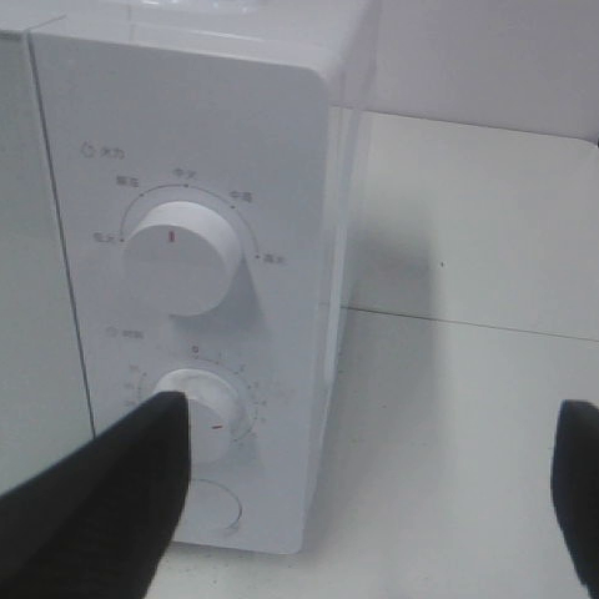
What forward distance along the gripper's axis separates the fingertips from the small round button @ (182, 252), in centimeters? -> 9.5 cm
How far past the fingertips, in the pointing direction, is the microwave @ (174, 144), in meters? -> 0.104 m
